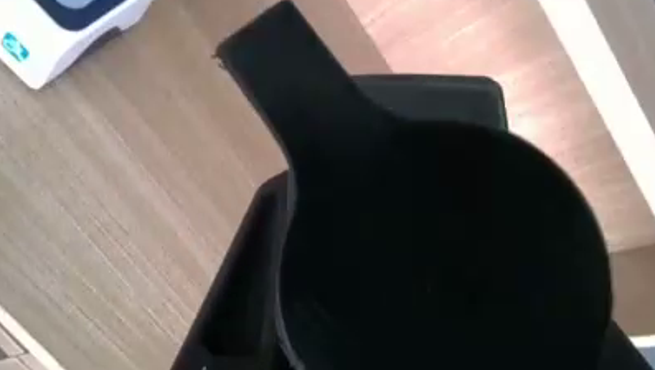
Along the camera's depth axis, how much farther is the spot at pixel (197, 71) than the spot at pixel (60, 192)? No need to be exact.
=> 11 cm
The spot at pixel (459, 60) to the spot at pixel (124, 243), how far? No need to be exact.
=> 42 cm
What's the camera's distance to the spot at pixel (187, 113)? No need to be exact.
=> 45 cm
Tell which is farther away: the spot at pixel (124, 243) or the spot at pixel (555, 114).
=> the spot at pixel (555, 114)
